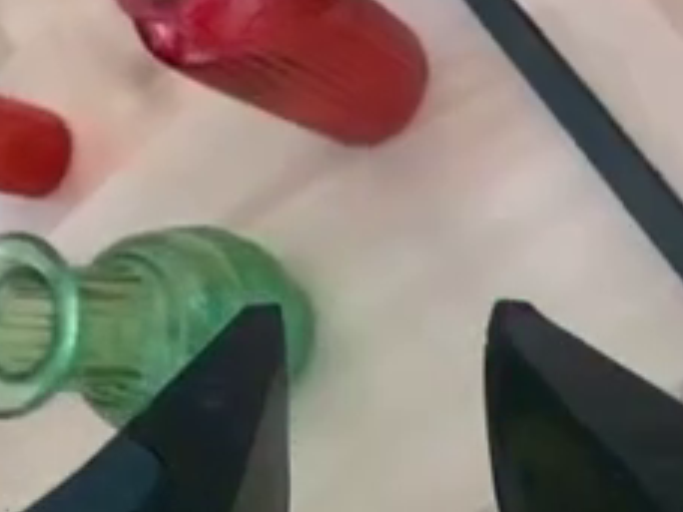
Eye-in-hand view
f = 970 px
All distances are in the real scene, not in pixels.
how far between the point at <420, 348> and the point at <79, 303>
135 millimeters
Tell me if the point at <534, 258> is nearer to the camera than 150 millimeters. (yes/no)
no
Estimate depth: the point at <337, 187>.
374 millimeters
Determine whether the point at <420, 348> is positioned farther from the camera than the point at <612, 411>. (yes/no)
yes
